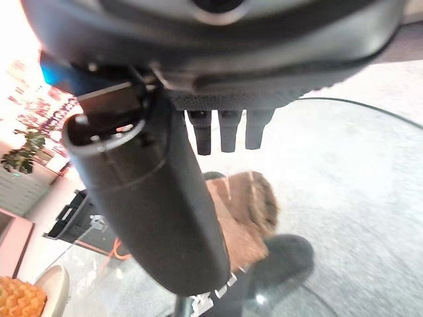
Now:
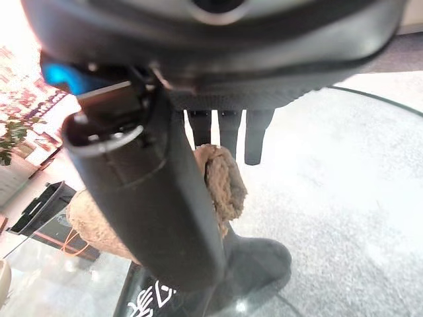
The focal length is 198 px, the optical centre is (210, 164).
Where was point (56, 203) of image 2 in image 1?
[87, 208]
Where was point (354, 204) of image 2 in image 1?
[372, 197]
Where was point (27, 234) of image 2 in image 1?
[66, 239]
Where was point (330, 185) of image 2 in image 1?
[348, 179]
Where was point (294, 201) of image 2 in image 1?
[313, 197]
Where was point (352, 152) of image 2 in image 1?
[368, 145]
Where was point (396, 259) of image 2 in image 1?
[416, 248]
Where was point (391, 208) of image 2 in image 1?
[409, 199]
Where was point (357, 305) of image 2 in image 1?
[380, 292]
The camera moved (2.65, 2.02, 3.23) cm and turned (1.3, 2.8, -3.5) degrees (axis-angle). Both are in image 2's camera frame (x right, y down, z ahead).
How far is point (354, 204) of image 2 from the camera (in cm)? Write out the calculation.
Same point in image 1: (372, 197)
Lens distortion: small
With the camera's turn undone = (372, 197) rotated by (-1.3, -2.8, 3.5) degrees = (355, 210)
Shift in y = 210 - 204 = 6 px, too small to triangulate
Estimated depth: about 44.3 cm
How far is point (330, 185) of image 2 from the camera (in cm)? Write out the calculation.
Same point in image 1: (348, 179)
Lens distortion: small
With the camera's turn undone = (348, 179) rotated by (-1.3, -2.8, 3.5) degrees = (333, 191)
Shift in y = 191 - 185 = 6 px, too small to triangulate
Estimated depth: about 50.8 cm
